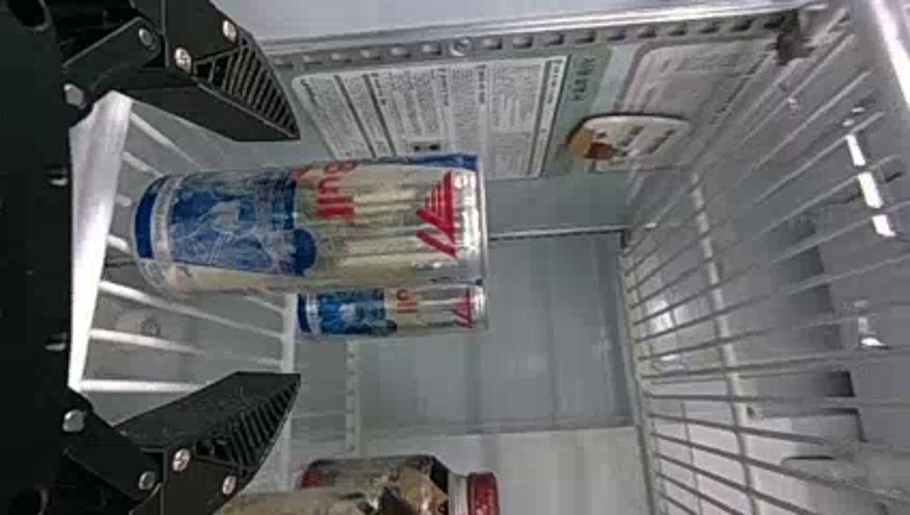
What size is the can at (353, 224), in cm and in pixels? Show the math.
True size ≈ 13.2 cm
Edge pixels: (133, 239), (484, 216)
Size in the image = √((484 - 133)² + (239 - 216)²) = 352 px
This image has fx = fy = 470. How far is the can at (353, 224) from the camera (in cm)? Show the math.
Depth = focal length × true size / size in the image = 470 × 13.2 / 352 = 17.6 cm
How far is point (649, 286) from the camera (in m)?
0.42
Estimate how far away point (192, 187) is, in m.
0.18
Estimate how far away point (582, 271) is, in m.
0.49
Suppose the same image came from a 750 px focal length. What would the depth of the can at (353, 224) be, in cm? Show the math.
Depth = focal length × true size / size in the image = 750 × 13.2 / 352 = 28.1 cm
